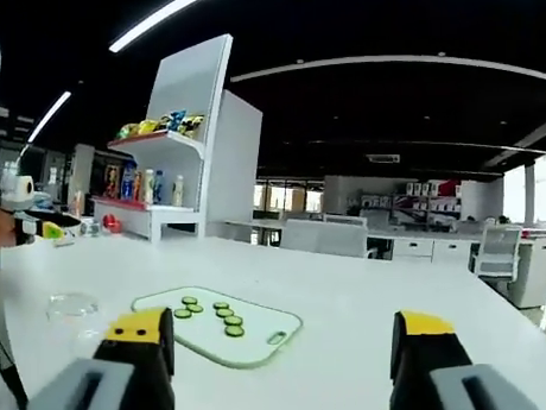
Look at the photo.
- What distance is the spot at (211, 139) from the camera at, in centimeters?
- 142 cm.
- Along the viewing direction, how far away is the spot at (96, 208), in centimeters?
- 130 cm.
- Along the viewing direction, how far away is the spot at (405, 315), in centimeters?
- 10 cm.
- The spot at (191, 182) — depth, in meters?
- 1.39 m.
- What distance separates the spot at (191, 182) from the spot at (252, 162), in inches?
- 96 in.
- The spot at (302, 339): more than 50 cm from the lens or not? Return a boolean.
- False
